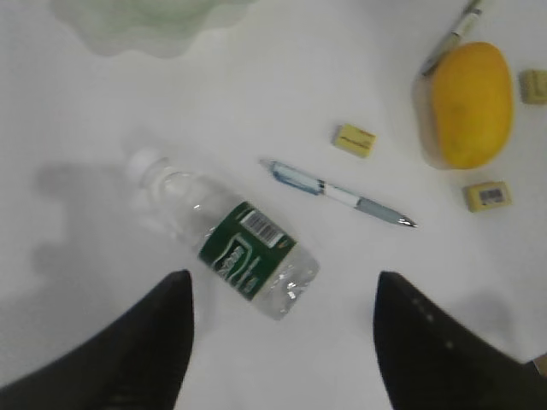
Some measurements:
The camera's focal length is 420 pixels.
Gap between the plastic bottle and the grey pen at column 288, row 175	3.4 centimetres
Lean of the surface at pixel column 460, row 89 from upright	54 degrees
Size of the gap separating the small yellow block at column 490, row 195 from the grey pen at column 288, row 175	5.1 centimetres
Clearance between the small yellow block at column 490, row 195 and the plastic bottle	15.1 centimetres
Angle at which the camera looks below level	78 degrees
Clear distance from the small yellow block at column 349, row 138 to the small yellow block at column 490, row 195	9.0 centimetres
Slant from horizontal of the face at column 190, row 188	0 degrees
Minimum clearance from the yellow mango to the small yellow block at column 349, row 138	5.1 centimetres
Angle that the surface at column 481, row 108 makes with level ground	12 degrees
